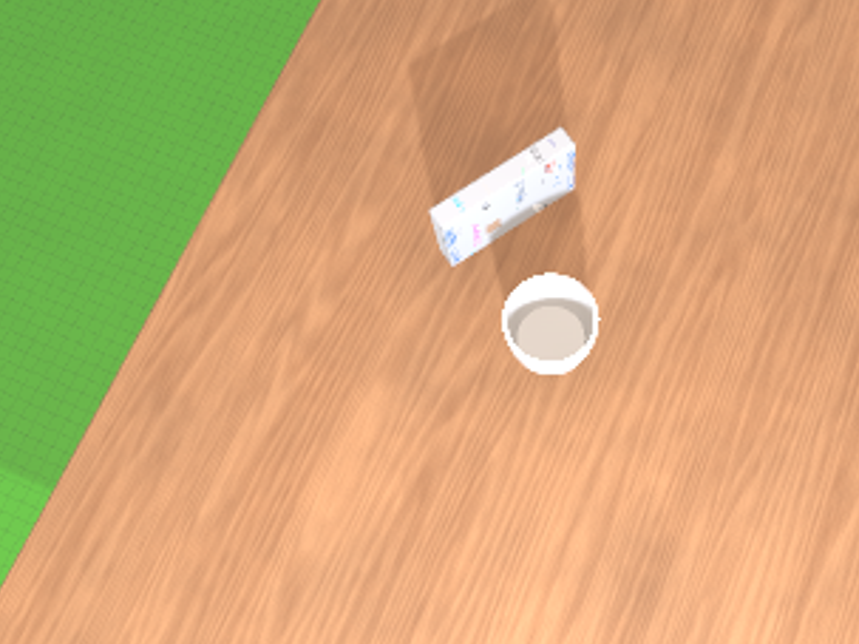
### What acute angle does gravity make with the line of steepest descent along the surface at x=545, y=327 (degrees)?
89

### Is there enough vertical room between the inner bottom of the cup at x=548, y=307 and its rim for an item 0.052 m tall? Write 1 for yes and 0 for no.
0

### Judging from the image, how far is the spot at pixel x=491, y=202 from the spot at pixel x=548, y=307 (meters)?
0.065

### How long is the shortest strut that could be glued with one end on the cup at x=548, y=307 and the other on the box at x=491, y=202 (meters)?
0.041

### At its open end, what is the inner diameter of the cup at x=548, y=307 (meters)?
0.043

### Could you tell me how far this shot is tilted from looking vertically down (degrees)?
19

